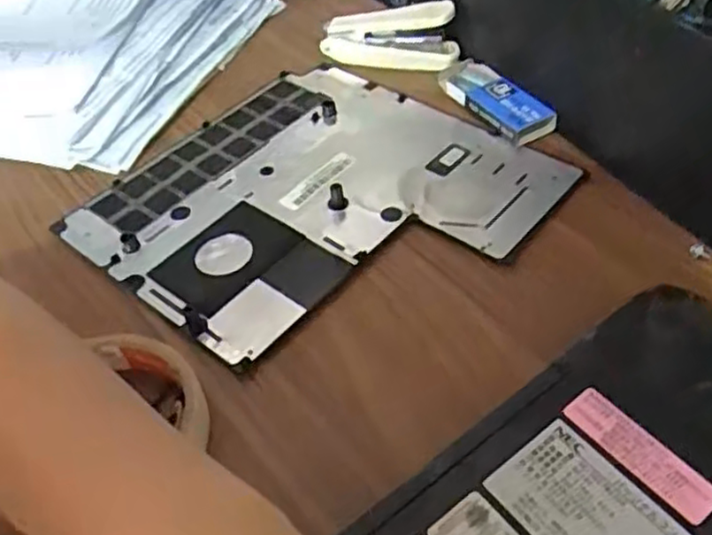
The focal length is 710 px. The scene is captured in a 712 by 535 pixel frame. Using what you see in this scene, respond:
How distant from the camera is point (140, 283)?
1.210 ft

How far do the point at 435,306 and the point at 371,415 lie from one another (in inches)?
2.47

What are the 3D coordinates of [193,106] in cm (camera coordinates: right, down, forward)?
(-10.8, -10.7, 47.4)

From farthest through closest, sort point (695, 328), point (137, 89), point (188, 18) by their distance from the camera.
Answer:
point (188, 18) > point (137, 89) > point (695, 328)

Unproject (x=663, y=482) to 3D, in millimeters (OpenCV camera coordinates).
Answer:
(105, 73, 238)

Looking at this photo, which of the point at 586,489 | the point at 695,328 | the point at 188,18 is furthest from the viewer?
the point at 188,18

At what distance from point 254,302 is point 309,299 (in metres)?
0.027

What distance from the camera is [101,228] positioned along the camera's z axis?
392 mm

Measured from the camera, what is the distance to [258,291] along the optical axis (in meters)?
0.352

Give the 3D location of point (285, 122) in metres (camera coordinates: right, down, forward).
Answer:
(-0.045, -0.092, 0.453)

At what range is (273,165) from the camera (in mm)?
417

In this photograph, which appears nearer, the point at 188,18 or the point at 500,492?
the point at 500,492

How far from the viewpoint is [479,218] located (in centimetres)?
37.2

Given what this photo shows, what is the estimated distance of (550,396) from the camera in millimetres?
266

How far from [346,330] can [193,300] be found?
8.0 centimetres

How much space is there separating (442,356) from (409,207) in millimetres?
97

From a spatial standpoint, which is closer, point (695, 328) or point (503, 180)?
point (695, 328)

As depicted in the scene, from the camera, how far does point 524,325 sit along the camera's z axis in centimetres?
33.2

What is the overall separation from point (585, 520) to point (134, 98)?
0.372 meters

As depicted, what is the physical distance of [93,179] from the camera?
1.455ft

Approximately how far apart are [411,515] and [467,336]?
10.7cm

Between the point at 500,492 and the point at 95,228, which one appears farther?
the point at 95,228

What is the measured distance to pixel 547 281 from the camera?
34.8cm
